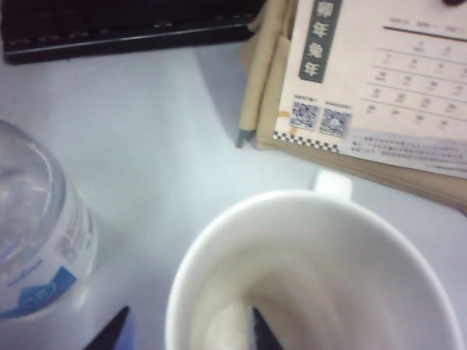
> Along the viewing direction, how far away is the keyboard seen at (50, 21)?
Roughly 30 centimeters.
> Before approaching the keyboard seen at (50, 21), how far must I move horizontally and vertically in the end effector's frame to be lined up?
Left 14 centimeters / up 5 centimeters.
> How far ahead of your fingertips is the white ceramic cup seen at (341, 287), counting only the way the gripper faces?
Roughly 4 centimeters.
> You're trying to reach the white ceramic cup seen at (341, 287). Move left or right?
Right.
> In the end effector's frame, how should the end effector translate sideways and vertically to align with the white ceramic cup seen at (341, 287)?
Right 6 centimeters / down 4 centimeters.
